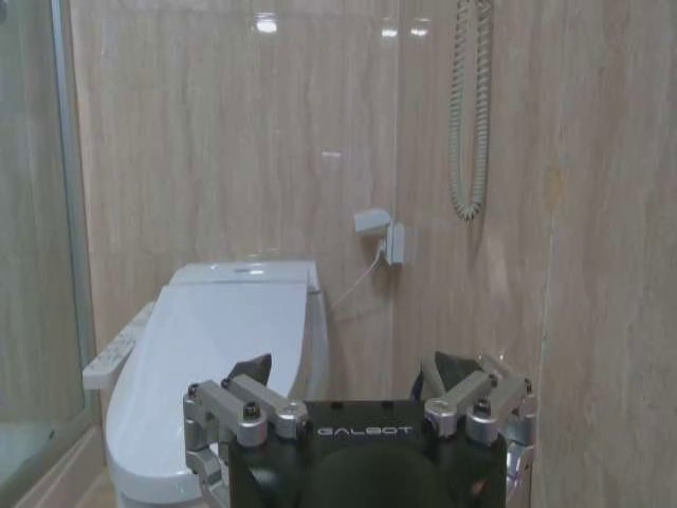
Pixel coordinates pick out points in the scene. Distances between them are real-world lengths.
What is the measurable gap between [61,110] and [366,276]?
1069 mm

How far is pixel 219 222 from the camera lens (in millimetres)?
1170

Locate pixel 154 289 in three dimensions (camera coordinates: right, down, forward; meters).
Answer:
(-0.640, 0.068, 1.179)

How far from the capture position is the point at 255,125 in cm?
115.2

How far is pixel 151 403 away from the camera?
25.12 inches

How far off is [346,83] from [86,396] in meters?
1.207

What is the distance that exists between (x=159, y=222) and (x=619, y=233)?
4.012 feet

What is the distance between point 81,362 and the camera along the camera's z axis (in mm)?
1172

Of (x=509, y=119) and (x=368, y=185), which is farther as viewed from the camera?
(x=368, y=185)

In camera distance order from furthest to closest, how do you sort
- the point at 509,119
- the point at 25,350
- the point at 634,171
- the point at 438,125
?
the point at 25,350 > the point at 438,125 > the point at 509,119 > the point at 634,171

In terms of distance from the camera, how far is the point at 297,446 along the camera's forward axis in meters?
0.125

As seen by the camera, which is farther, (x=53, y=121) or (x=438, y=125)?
(x=53, y=121)

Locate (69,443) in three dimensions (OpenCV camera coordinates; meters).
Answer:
(-0.892, 0.444, 1.123)

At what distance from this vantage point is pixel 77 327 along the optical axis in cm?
117.5

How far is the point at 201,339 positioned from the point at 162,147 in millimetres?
641

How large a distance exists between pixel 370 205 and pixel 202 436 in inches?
42.24

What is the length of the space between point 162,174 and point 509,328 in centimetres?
111.1

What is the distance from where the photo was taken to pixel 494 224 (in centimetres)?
53.0

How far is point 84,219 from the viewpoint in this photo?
1.152 metres

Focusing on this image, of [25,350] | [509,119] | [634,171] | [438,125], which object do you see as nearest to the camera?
[634,171]

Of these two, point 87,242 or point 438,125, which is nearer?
point 438,125

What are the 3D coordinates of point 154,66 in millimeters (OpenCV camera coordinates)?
(-618, -491, 1134)

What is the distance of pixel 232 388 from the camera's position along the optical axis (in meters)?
0.155
